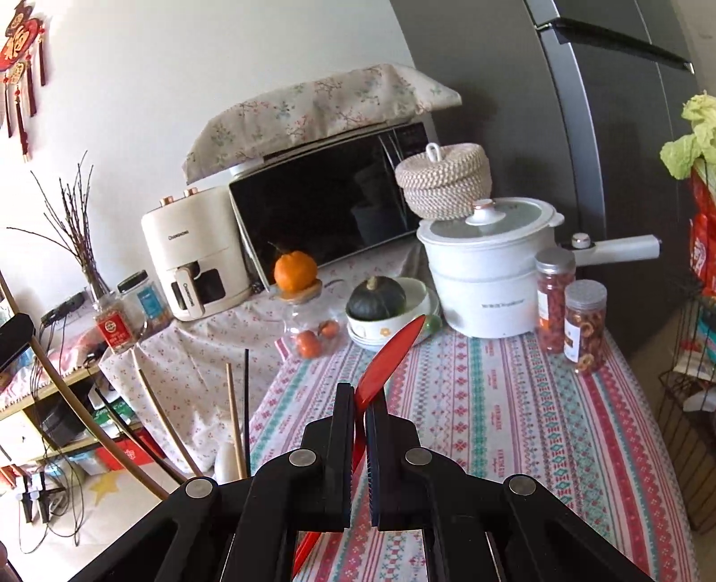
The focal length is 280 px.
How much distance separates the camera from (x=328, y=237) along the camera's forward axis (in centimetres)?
71.9

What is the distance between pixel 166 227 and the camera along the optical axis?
0.661 metres

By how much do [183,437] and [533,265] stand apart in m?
0.869

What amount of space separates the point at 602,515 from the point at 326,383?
0.461 m

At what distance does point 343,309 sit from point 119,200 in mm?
824

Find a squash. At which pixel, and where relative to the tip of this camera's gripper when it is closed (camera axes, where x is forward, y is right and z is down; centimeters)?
(381, 309), offset (42.9, 3.5, -2.2)

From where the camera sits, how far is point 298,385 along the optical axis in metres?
0.571

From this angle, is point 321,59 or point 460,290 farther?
point 321,59

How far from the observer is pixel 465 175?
0.483 meters

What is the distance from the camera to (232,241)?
762 millimetres

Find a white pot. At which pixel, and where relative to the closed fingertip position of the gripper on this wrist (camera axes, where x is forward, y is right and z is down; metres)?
[488,273], offset (0.319, 0.183, -0.076)

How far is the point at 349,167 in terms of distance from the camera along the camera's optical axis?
675 millimetres

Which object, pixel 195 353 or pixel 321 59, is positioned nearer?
pixel 195 353

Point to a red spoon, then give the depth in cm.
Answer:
(394,354), 12.4 cm

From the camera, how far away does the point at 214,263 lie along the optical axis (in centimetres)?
72.6

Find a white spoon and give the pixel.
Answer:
(226, 461)

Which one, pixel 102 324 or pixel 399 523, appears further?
pixel 102 324

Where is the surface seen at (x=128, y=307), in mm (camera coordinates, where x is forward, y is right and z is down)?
(713, -604, 16)

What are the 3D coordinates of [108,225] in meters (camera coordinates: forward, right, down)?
(0.835, -0.819, -0.246)

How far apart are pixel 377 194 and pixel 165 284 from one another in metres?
0.559

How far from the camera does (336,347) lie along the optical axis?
0.650 meters
